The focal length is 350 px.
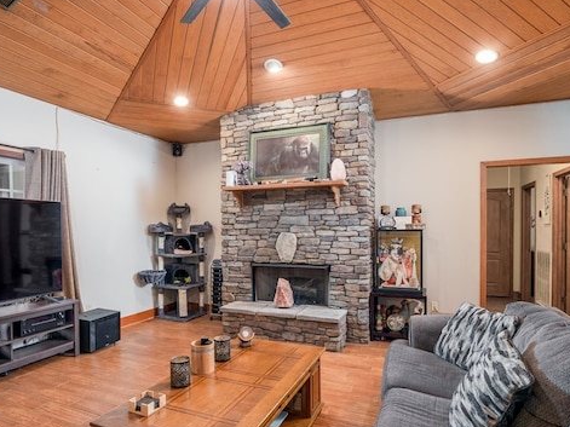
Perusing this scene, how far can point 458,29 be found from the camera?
9.25ft

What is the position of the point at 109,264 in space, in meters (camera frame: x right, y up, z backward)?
(-2.24, -0.65, -4.43)

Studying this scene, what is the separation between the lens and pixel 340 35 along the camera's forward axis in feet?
10.0

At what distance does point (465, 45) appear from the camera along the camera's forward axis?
117 inches

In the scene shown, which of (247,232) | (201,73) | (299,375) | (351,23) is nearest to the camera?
(299,375)

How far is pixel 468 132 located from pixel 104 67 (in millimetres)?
3953

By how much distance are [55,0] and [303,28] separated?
1.83 m

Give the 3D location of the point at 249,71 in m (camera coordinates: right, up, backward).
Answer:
(-0.36, 1.44, -3.66)

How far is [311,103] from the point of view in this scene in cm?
409

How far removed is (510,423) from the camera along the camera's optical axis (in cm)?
136

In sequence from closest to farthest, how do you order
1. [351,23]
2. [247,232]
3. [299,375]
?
[299,375]
[351,23]
[247,232]

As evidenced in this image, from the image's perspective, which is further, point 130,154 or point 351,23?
point 130,154

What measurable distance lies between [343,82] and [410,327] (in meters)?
2.48

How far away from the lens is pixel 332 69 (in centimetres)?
351

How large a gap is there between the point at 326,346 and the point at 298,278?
2.94 feet

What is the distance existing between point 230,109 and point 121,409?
3.54 m

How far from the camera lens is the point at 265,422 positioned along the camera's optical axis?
1.53m

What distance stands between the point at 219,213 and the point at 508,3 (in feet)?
13.2

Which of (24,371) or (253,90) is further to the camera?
(253,90)

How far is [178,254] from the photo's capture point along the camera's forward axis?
5038 mm

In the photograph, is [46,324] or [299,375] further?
[46,324]

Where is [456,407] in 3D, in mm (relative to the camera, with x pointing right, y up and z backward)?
(701, -794, -1446)

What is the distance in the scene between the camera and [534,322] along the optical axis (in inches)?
71.2
